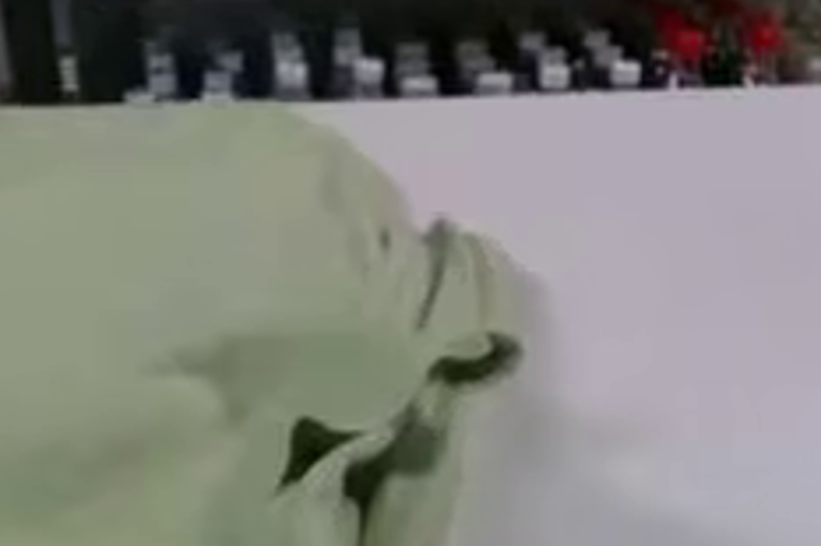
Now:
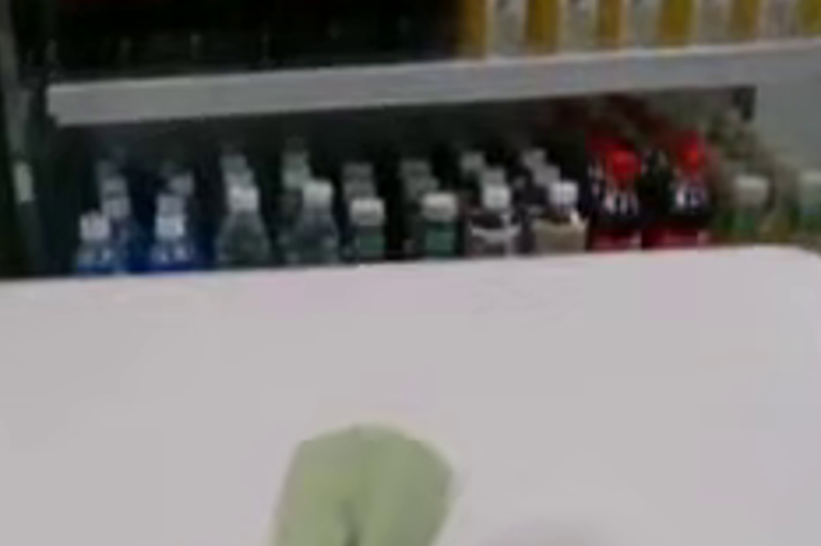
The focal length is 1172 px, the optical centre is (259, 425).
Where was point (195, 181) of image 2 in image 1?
[244, 60]
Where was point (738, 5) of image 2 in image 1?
out of view
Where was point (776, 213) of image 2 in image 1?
out of view
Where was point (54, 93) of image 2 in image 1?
out of view
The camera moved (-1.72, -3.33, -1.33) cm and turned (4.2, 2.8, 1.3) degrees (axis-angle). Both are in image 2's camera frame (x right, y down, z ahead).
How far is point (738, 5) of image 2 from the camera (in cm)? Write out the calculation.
In image 1: out of view, so can't triangulate
Depth by eye ≈ 121.7 cm
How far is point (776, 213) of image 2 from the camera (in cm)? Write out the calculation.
In image 1: out of view, so can't triangulate
Depth by eye ≈ 134.0 cm
